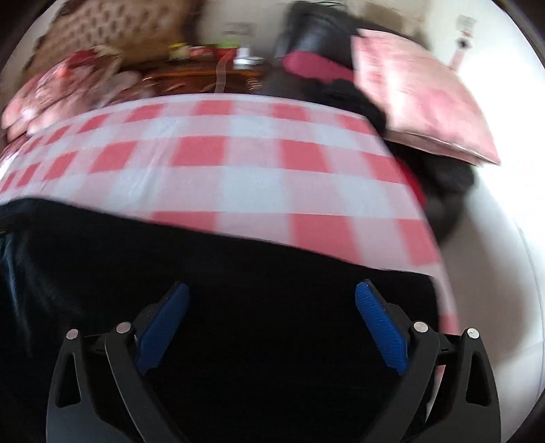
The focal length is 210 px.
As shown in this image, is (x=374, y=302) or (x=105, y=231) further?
(x=105, y=231)

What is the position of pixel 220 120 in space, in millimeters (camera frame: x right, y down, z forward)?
(-74, -144, 251)

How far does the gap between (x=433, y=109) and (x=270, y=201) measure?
0.62 metres

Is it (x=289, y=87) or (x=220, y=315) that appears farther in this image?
(x=289, y=87)

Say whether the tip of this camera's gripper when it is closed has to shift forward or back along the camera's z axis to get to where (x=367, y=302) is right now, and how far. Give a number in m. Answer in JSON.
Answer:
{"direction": "back", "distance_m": 0.029}

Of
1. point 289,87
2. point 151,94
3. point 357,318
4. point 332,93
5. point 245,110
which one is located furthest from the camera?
point 151,94

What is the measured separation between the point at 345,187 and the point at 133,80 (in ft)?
4.77

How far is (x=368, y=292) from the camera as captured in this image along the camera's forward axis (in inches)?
3.96

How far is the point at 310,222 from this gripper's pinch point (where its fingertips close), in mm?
68

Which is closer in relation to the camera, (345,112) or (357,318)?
(357,318)

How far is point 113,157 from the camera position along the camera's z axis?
18.9 centimetres

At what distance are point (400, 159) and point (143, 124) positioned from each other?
70.5cm

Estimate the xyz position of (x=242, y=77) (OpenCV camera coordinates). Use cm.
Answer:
(-14.6, -66.4, 75.7)

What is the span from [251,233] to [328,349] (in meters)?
0.10

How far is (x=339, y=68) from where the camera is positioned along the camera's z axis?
24.90 inches

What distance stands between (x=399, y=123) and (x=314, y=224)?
514 millimetres

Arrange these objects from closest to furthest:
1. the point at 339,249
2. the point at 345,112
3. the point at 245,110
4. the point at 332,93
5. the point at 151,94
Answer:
the point at 339,249 < the point at 245,110 < the point at 345,112 < the point at 332,93 < the point at 151,94

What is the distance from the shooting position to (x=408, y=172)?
1.780 feet

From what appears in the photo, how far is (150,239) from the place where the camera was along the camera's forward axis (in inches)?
5.03

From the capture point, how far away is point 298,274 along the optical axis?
0.13 metres

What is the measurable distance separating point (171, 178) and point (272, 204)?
0.331 ft

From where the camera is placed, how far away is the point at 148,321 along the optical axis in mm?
68

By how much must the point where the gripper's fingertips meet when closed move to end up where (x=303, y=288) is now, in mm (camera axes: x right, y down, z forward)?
(16, 1, -6)

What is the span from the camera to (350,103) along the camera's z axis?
1.661 ft

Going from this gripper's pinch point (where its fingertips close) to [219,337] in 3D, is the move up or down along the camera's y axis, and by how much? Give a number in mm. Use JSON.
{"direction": "down", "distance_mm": 25}

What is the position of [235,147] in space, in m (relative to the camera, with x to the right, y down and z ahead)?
(-0.044, -0.088, 0.219)

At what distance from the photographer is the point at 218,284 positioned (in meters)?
0.12
